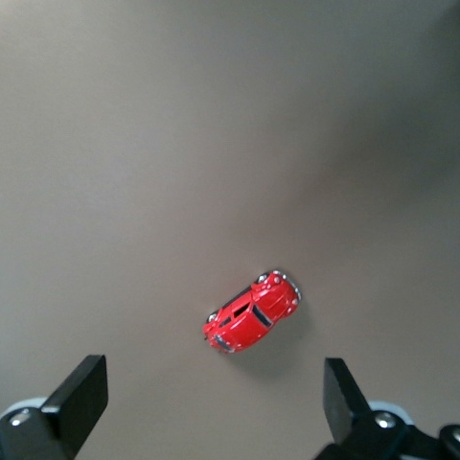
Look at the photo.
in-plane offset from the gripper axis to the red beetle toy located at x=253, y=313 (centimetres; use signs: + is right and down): (+2.2, +3.7)
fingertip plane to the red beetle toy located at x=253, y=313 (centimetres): 17.6
